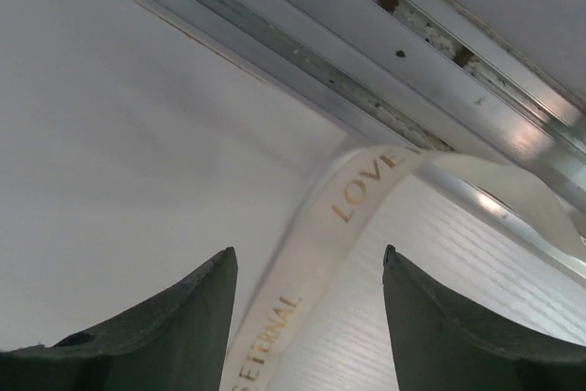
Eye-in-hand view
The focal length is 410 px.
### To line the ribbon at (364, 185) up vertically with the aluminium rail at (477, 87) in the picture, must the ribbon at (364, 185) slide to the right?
yes

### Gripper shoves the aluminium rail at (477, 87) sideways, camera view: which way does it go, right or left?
right

